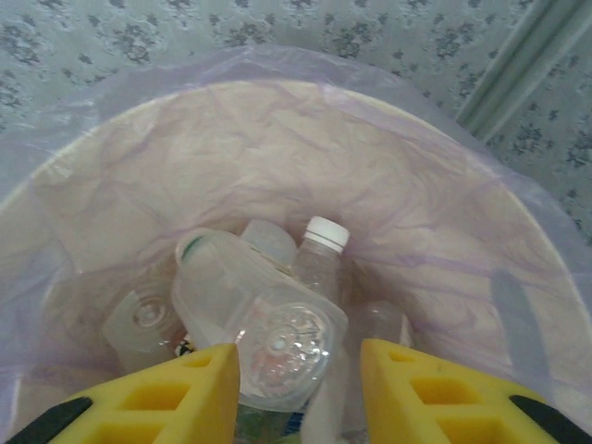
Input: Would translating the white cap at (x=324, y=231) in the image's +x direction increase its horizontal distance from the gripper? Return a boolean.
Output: True
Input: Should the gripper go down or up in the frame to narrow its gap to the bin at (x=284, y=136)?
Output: Up
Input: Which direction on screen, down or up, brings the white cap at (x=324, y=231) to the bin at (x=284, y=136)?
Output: Up
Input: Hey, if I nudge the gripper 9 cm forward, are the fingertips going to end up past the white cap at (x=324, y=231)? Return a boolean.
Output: False
